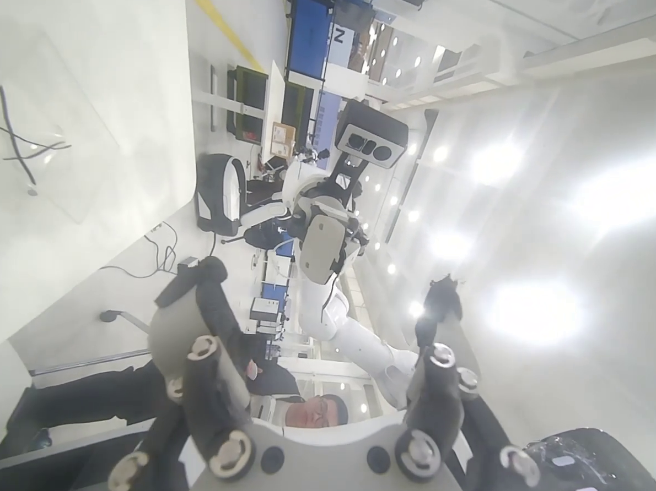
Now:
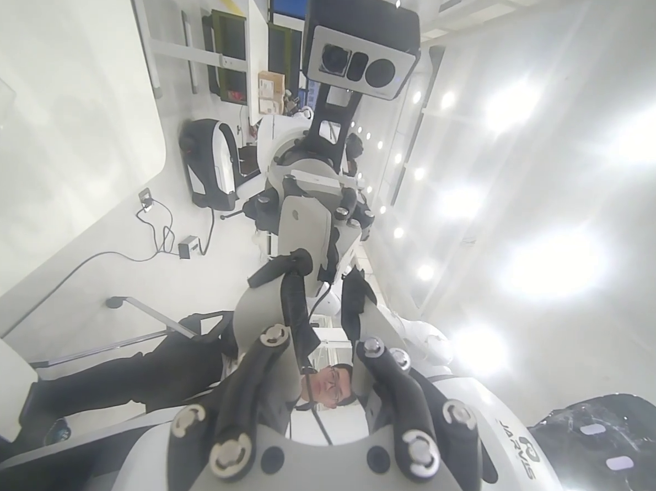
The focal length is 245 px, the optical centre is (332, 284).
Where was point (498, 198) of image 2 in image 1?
[485, 243]
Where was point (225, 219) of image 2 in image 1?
[225, 244]
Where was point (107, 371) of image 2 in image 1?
[97, 383]
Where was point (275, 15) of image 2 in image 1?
[291, 72]
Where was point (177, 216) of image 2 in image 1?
[181, 238]
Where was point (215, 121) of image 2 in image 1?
[229, 156]
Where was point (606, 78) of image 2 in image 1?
[577, 148]
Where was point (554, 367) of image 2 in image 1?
[544, 414]
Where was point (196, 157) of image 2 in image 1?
[207, 186]
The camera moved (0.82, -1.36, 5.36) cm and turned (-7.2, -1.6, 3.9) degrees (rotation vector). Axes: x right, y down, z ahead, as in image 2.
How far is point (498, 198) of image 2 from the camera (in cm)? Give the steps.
Match in image 1: (485, 243)
Lens distortion: small
Without the rotation = (485, 243) rotated by (7.2, 1.6, -3.9) degrees = (496, 198)
Shift in x = 496 − 498 = -2 px, too small to triangulate
Depth by eye ≈ 400.8 cm
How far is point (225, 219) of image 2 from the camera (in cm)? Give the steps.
Match in image 1: (225, 244)
Lens distortion: small
Without the rotation = (225, 244) rotated by (7.2, 1.6, -3.9) degrees = (227, 220)
Shift in x = 227 − 225 = 2 px, too small to triangulate
Depth by eye ≈ 303.6 cm
